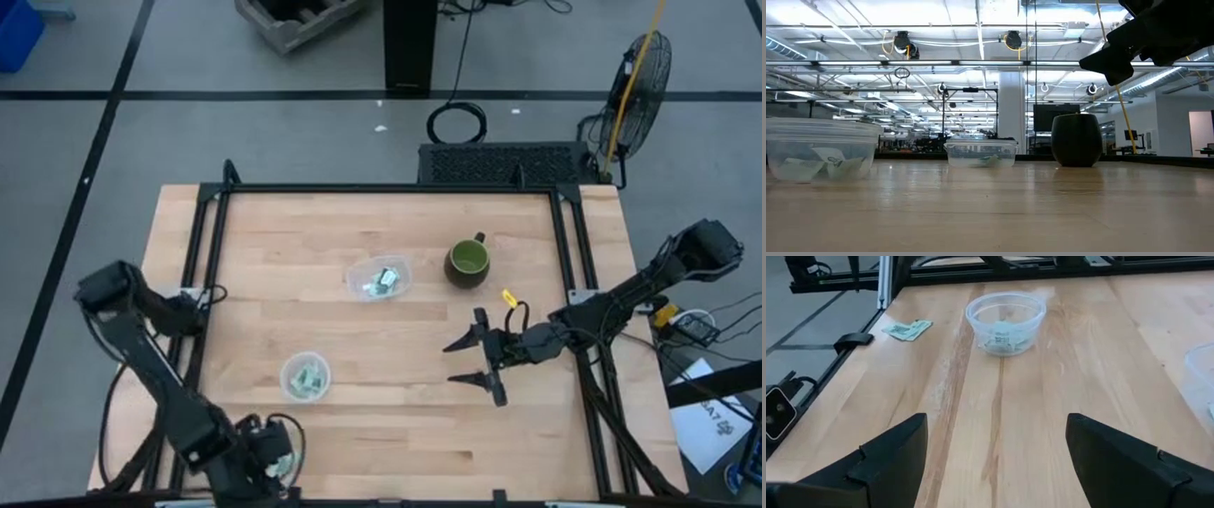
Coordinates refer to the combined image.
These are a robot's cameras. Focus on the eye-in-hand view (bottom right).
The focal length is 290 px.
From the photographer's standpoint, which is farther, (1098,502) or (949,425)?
(949,425)

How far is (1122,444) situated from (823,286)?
722mm

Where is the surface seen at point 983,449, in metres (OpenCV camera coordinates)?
(-0.007, 0.062, 0.273)

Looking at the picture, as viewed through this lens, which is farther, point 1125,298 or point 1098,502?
point 1125,298

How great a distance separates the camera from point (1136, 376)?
0.342 metres

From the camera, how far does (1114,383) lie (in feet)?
1.097

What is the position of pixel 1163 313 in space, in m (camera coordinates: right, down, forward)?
(0.257, -0.102, 0.450)

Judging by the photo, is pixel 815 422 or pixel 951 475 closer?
pixel 951 475

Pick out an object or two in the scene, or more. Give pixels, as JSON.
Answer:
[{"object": "round bin", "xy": [1006, 319]}]

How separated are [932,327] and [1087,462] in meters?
0.407

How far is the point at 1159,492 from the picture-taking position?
0.065 meters

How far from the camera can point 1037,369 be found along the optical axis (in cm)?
36.2

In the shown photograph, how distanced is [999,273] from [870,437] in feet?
1.413

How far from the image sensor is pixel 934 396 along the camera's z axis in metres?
0.333

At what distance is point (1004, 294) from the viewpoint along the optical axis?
1.361ft

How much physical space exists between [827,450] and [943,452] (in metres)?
0.119

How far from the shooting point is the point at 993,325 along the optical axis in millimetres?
362

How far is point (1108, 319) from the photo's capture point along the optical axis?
449 mm
